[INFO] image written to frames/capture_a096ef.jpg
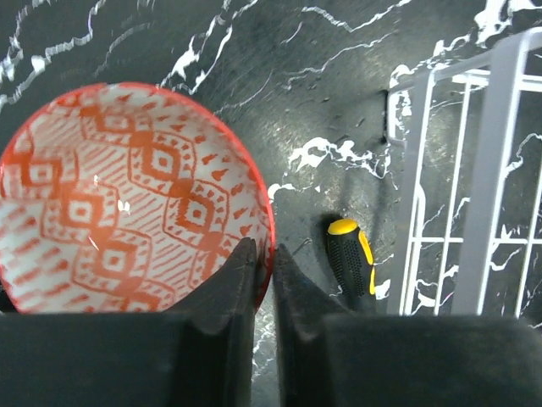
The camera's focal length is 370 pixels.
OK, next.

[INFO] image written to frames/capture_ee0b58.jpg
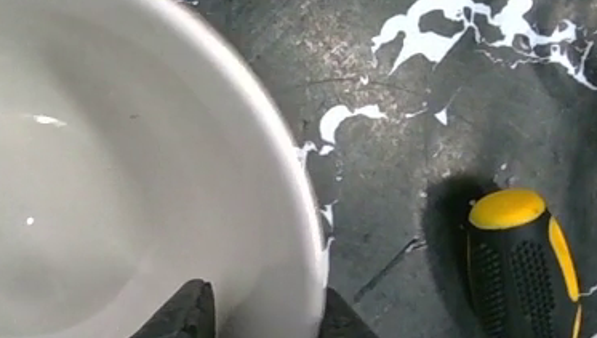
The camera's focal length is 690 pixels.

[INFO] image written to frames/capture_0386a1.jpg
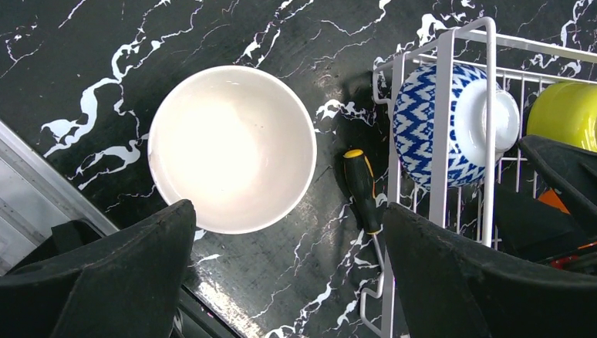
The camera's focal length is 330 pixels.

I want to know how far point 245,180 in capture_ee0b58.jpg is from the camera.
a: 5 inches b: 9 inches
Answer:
a: 5 inches
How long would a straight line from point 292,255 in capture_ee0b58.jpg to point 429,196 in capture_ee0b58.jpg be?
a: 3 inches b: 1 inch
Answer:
a: 3 inches
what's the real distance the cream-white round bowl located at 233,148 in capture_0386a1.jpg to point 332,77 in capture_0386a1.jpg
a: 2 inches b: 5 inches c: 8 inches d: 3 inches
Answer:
b: 5 inches
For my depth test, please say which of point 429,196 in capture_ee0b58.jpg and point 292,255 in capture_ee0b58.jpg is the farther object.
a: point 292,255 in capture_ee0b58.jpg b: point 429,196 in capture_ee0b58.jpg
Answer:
b: point 429,196 in capture_ee0b58.jpg
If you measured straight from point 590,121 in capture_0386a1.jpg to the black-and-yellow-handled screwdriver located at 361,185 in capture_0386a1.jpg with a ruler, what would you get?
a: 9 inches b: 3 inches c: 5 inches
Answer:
a: 9 inches
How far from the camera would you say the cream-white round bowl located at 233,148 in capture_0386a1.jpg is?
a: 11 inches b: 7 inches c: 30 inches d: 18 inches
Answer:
a: 11 inches
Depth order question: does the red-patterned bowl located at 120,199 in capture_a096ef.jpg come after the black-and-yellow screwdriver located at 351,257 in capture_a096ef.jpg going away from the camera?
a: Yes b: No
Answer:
b: No
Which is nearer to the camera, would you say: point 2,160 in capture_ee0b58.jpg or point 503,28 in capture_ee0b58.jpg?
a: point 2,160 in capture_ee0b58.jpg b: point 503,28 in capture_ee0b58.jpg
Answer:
a: point 2,160 in capture_ee0b58.jpg
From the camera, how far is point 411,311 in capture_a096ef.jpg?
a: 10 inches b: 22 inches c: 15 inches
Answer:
a: 10 inches
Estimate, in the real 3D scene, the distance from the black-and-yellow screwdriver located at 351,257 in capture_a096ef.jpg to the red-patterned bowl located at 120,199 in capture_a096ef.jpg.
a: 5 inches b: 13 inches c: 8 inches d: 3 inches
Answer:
a: 5 inches
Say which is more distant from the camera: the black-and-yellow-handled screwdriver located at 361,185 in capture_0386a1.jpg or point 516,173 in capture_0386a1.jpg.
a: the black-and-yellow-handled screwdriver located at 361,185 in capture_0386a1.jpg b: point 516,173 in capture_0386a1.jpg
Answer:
b: point 516,173 in capture_0386a1.jpg
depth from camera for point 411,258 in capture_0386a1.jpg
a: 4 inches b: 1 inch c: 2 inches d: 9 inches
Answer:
a: 4 inches
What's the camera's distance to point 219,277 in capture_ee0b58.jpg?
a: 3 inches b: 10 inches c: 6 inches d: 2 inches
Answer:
c: 6 inches
